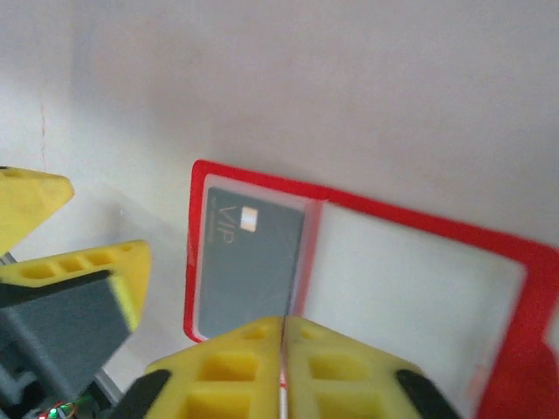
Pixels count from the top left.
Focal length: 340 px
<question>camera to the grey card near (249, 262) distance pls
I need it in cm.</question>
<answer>17.0 centimetres.</answer>
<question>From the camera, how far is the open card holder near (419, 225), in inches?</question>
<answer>4.9 inches.</answer>
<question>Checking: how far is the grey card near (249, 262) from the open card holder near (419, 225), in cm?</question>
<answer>8.2 centimetres.</answer>
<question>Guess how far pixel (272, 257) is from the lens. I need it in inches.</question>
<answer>6.5 inches.</answer>
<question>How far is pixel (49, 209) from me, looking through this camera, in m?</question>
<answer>0.222 metres.</answer>
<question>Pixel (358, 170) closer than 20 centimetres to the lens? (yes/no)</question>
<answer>Yes.</answer>
